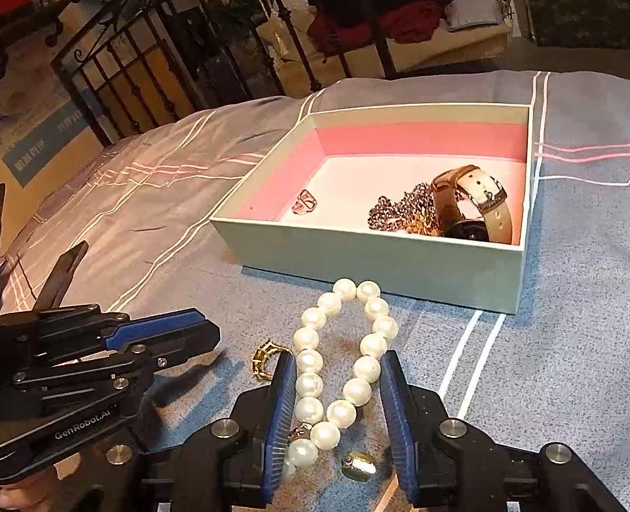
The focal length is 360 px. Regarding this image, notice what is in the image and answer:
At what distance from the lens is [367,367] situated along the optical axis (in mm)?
124

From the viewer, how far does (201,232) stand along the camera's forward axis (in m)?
0.37

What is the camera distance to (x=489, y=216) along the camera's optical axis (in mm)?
158

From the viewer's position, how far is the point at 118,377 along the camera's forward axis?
13.1 centimetres

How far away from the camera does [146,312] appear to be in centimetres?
29.0

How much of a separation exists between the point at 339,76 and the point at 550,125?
4.343ft

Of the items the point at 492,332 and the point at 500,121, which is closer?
the point at 492,332

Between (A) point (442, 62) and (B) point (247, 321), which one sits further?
(A) point (442, 62)

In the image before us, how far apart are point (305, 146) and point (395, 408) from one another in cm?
27.5

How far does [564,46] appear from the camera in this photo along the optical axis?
62.09 inches

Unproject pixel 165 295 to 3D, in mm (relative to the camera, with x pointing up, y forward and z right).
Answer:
(-34, 295, -132)

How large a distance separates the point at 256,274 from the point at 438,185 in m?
0.14

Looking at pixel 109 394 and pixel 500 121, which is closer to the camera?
pixel 109 394

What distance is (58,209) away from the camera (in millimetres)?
821

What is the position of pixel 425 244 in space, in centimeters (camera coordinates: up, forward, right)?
(0.6, 15.9, 5.1)

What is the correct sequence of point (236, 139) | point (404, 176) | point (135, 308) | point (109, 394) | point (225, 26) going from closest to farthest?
point (109, 394) < point (404, 176) < point (135, 308) < point (236, 139) < point (225, 26)

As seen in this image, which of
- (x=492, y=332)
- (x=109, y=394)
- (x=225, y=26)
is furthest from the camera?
(x=225, y=26)

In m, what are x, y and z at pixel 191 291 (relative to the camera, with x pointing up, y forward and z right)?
(-0.029, 0.280, -0.101)

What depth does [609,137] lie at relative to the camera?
212mm

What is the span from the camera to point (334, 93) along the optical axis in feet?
1.57

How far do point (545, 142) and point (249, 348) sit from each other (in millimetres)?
281

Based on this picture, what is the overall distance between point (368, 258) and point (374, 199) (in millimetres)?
98

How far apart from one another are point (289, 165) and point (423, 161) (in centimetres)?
11.5
